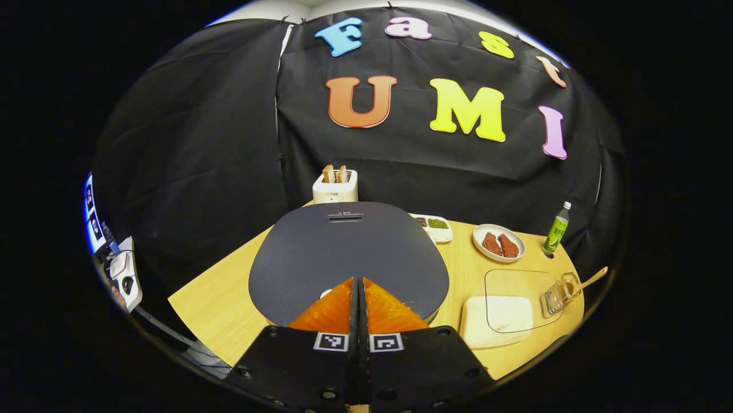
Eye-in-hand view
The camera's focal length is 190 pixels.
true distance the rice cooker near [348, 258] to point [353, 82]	85.8 centimetres.
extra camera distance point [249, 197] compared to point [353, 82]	15.9 centimetres.
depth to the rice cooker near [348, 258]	18.7 centimetres.
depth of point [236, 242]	83.1 centimetres.
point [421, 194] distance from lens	83.2 centimetres.
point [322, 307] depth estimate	10.0 centimetres.
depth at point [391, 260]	18.5 centimetres.
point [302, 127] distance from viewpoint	77.0 centimetres.
